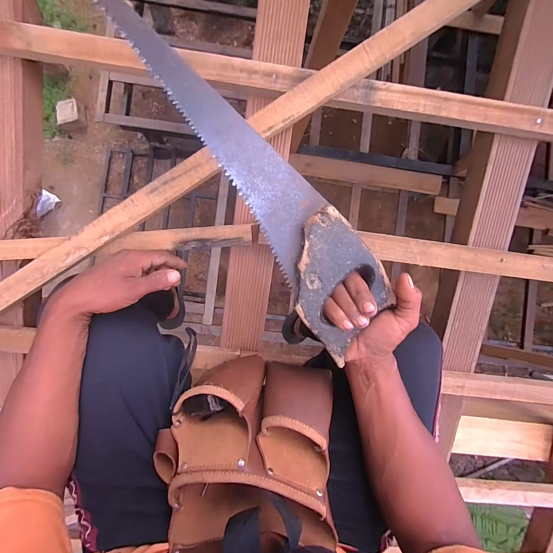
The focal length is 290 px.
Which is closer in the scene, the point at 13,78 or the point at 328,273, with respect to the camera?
the point at 328,273

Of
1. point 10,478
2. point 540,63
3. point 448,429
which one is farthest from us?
point 448,429

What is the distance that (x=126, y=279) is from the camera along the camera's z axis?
35.4cm

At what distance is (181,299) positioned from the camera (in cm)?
87.1

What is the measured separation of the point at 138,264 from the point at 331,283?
24.4 centimetres

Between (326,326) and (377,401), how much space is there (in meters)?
0.12

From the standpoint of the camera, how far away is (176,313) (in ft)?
2.76

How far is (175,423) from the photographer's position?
37.6cm

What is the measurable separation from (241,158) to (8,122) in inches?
14.16

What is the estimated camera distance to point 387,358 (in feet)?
1.17

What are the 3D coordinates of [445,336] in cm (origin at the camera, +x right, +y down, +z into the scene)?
(28.4, 10.2, 51.4)

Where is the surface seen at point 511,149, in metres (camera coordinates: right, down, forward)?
(0.351, -0.190, 0.463)

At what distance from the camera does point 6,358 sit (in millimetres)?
454

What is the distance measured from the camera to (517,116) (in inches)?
16.95

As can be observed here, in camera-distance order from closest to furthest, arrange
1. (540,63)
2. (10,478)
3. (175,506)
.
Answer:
(10,478) < (175,506) < (540,63)

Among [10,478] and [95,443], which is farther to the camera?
[95,443]

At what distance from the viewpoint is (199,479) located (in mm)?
319

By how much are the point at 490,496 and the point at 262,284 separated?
56.2 cm

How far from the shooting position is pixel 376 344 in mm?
344

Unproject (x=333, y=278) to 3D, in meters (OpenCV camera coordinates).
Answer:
(0.062, 0.003, 0.326)

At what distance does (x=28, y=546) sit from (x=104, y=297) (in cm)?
23.4

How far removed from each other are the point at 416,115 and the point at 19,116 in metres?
0.56

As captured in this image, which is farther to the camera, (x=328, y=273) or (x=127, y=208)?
(x=127, y=208)
